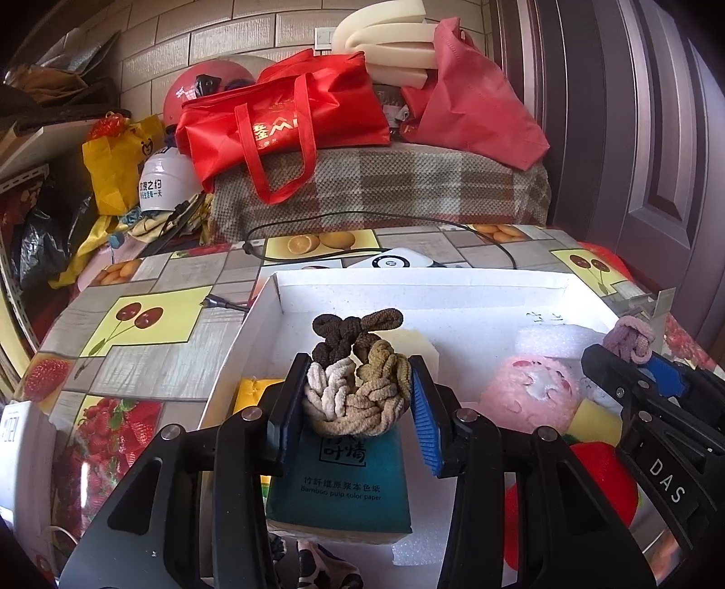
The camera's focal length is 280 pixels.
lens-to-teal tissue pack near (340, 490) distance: 3 inches
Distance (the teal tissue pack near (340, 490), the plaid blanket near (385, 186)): 19 inches
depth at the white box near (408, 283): 9 inches
